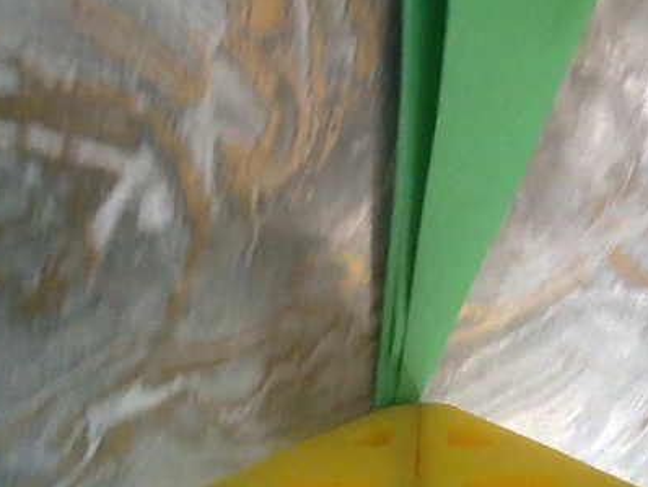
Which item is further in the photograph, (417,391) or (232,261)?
(417,391)

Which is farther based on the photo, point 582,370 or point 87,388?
point 582,370

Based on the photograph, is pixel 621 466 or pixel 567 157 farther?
pixel 621 466

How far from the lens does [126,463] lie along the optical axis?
7.4 centimetres

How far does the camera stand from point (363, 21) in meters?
0.067

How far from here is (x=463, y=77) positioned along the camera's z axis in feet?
0.243

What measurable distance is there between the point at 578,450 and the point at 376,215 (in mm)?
76

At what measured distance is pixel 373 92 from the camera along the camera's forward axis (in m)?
0.071

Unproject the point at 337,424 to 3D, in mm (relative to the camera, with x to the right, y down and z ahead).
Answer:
(2, 24, 88)

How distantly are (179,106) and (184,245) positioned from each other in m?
0.014

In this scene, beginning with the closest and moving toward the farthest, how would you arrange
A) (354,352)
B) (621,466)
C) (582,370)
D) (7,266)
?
(7,266) → (354,352) → (582,370) → (621,466)

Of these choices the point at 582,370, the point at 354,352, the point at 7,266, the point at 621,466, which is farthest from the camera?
the point at 621,466

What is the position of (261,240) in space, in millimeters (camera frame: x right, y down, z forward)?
(-7, 0, 71)

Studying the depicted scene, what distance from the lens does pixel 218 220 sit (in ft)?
0.223

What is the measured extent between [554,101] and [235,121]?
0.149 feet

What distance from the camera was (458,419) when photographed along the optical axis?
0.275 feet

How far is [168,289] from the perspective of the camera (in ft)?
0.224

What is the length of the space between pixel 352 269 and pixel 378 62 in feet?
0.082

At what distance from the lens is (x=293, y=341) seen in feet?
0.258

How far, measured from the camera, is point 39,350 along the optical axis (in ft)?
0.212

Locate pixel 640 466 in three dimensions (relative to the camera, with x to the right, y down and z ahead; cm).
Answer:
(7.1, 5.0, 13.8)
